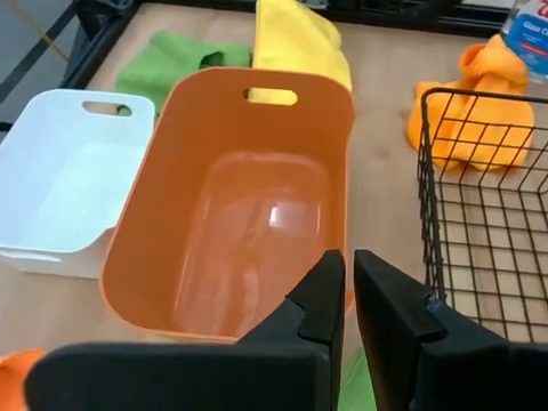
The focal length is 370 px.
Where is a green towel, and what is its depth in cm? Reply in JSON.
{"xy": [175, 56], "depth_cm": 53.3}
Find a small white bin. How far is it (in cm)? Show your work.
Location: (34, 215)
Edge pixels: (14, 266), (81, 90)
Size in pixels = √((81 − 14)² + (266 − 90)²) = 188 px
True size ≈ 20.6 cm
Distance from the camera = focal length × true size ÷ size in pixels = 370 × 20.6 ÷ 188 = 40.5 cm
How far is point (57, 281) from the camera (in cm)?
38.3
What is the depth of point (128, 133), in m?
0.447
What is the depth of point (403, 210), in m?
0.449
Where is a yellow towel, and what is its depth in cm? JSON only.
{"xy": [296, 35], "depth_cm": 55.9}
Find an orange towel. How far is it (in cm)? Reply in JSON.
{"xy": [486, 142], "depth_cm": 47.7}
